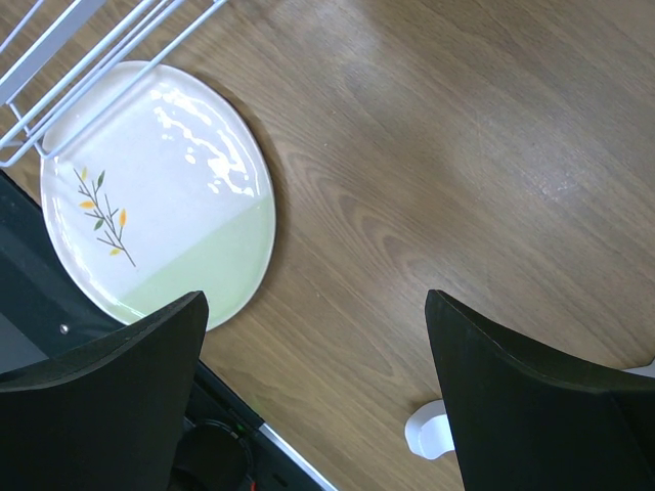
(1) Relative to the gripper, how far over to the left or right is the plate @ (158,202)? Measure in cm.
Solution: Left: 12.7 cm.
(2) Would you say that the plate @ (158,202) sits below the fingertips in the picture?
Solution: No.
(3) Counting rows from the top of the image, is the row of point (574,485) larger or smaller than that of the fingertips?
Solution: Larger.
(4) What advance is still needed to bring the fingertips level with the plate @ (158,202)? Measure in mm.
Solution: Roughly 147 mm.
